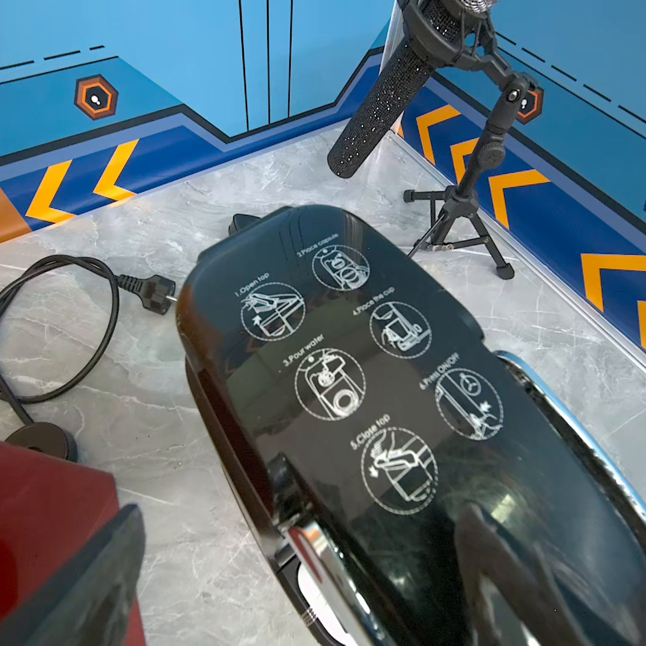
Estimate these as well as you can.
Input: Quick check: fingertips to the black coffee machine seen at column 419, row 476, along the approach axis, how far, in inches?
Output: ~0.4 in
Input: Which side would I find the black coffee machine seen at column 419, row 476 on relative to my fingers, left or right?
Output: Right
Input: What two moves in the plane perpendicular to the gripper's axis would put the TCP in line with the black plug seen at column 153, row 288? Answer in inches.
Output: 6.1 in left / 2.3 in down
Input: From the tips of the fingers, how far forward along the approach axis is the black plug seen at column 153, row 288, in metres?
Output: ~0.291 m
